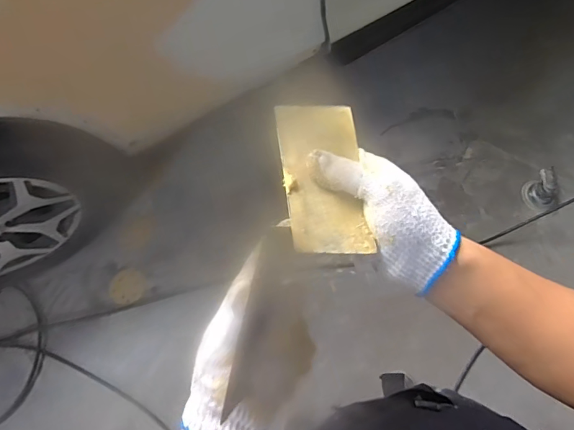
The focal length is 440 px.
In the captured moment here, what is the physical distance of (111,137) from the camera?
126.6 cm

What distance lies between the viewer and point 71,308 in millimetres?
1586

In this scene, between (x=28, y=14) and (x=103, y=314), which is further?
(x=103, y=314)

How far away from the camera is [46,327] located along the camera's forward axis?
1592 millimetres

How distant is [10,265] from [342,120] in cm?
147.6

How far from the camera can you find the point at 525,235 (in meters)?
1.469

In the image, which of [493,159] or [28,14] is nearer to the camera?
[28,14]

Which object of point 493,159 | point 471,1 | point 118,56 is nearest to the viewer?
point 118,56

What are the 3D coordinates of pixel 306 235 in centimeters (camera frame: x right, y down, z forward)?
(1.6, 1.5, 32.3)

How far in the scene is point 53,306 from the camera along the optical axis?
159.2 cm

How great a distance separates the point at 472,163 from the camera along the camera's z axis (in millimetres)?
1623

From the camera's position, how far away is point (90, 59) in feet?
3.592

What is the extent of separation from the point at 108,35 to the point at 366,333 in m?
1.139

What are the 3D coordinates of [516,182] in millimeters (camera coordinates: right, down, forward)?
(858, -121, 1558)

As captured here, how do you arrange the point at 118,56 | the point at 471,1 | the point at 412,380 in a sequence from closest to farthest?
the point at 118,56 → the point at 412,380 → the point at 471,1

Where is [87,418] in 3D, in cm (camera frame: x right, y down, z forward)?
(-61.7, 64.2, 149.7)

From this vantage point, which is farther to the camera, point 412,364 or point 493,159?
point 493,159

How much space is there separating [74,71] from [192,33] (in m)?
0.300

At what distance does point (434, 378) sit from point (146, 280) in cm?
103.6

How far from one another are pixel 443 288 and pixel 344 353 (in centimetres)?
117.7

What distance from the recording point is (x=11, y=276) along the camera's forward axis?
1.601 m

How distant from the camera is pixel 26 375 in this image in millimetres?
1561

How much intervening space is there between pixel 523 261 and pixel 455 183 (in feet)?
1.259
